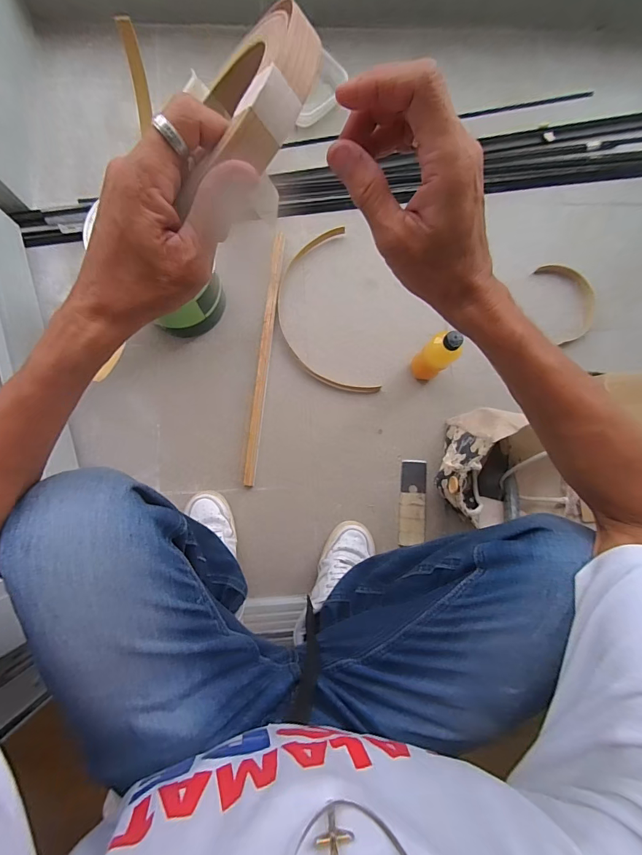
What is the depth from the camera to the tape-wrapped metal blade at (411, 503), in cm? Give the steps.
Edges: (413, 460), (411, 545)
Actual span across the view: about 16.9 cm
Span in the image = sqrt((413 - 411)^2 + (545 - 460)^2) = 85 px
Focal length: about 380 px
Depth = focal length * actual span / span in the image = 380 * 16.9 / 85 = 75.6 cm
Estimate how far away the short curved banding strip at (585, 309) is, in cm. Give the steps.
Edges: (548, 264), (576, 342)
Actual span across the view: about 17.7 cm
Span in the image = sqrt((576 - 548)^2 + (342 - 264)^2) = 83 px
Depth = focal length * actual span / span in the image = 380 * 17.7 / 83 = 81.0 cm
